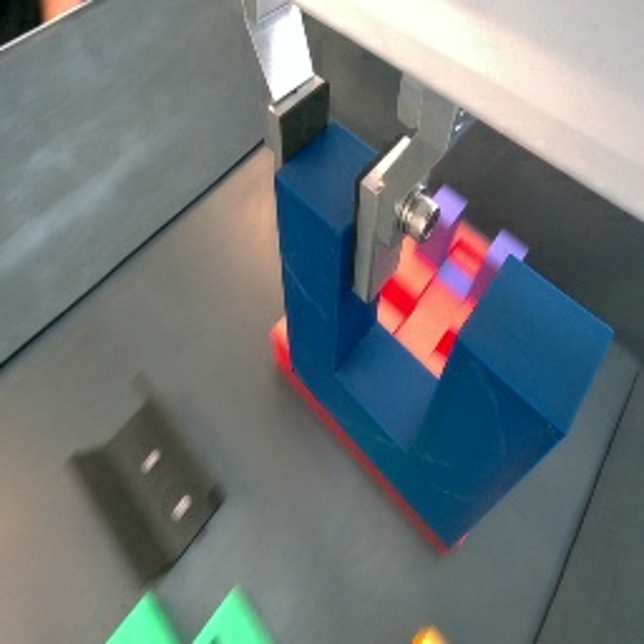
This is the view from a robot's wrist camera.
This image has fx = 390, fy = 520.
Can you measure the point at (147, 323) to the point at (499, 464) (meters)?
=> 0.44
Is the point at (408, 454) more remote from the camera than the point at (36, 267)?
=> No
The point at (23, 89) to the point at (36, 267), how far (meters)?
=> 0.15
whether the point at (23, 89) is farther from the viewer than the point at (499, 464)
=> Yes
I wonder if the point at (129, 363) is further away from the camera than the point at (343, 66).
=> No
